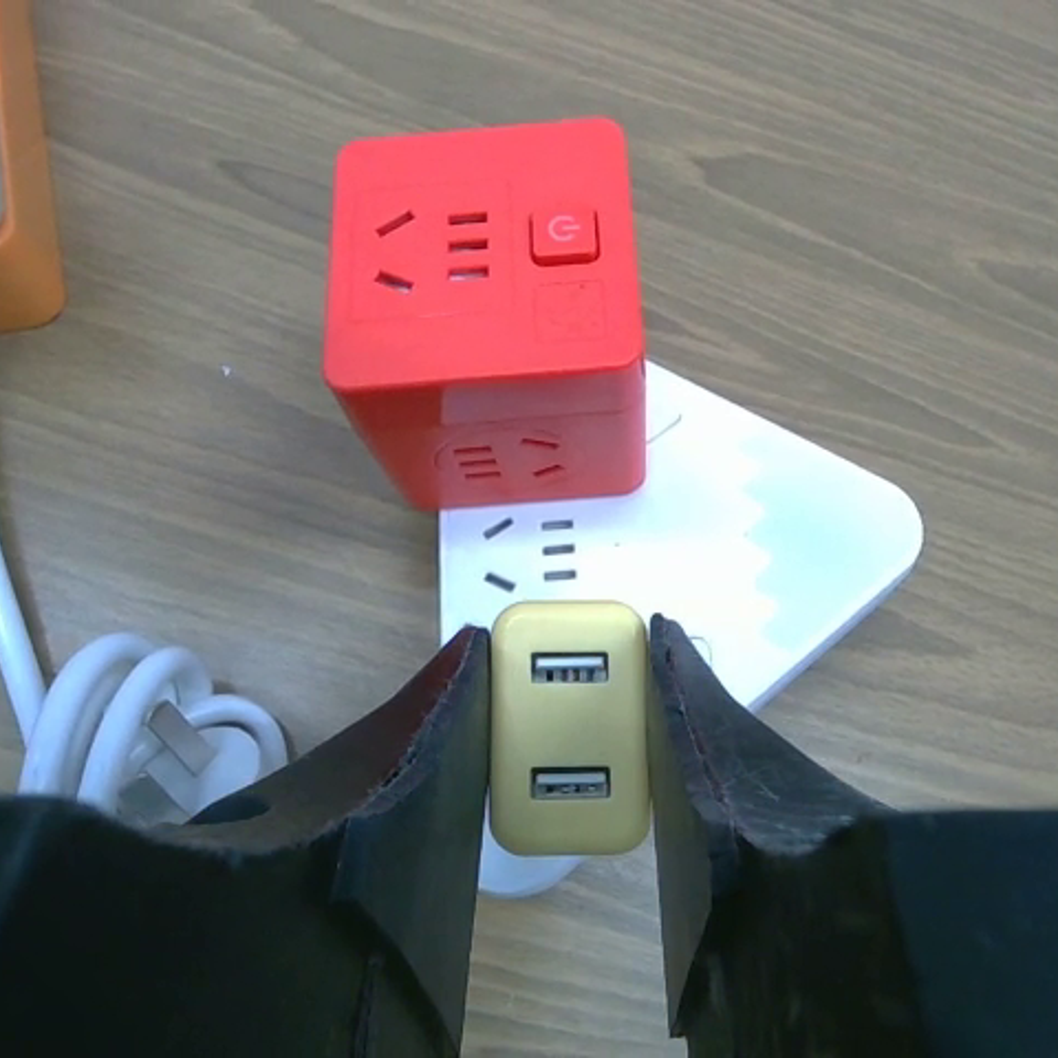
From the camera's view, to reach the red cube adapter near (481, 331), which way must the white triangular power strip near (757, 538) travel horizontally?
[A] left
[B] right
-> [A]
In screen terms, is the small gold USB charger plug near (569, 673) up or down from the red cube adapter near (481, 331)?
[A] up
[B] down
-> [B]
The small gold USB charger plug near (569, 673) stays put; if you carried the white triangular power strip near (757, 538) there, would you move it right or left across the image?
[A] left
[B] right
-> [A]
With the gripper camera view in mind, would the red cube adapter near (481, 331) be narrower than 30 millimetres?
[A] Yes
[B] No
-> [B]
